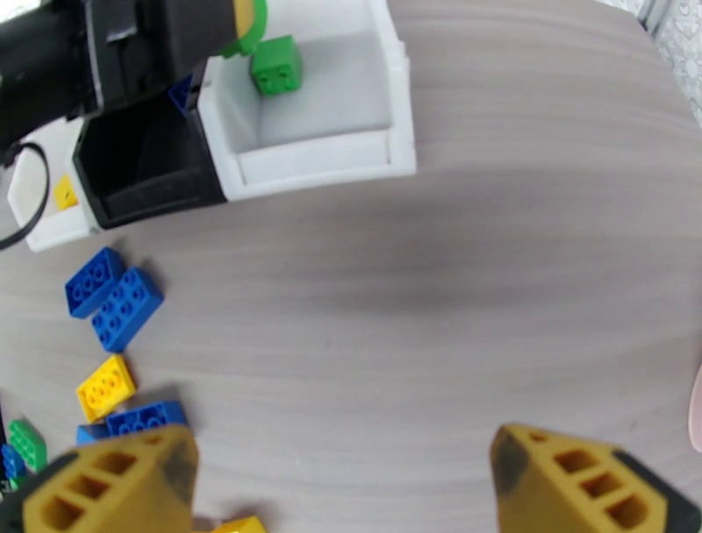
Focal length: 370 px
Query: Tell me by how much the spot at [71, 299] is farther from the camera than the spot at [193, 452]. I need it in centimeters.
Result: About 15.4 centimetres.
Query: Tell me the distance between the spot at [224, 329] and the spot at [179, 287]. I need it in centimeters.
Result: Looks like 4.9 centimetres.
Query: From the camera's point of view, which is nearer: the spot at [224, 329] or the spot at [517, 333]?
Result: The closer one is the spot at [517, 333].
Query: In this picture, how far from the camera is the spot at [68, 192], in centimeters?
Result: I'd say 25.4 centimetres.
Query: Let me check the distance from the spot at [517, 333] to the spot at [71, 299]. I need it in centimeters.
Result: roughly 34.2 centimetres
